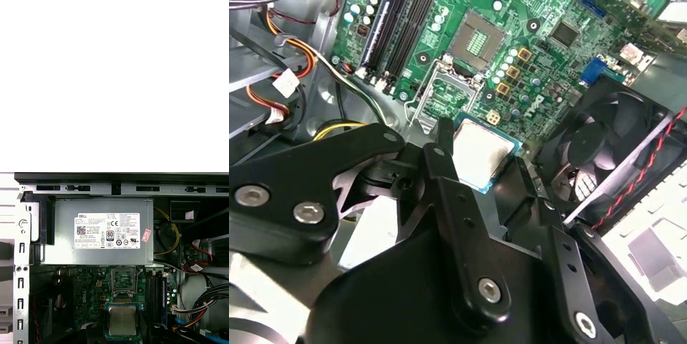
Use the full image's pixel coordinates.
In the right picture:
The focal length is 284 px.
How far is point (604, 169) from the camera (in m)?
0.187
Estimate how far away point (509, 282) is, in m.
0.076
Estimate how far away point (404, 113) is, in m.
0.311
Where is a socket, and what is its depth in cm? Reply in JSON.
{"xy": [475, 36], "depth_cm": 25.9}
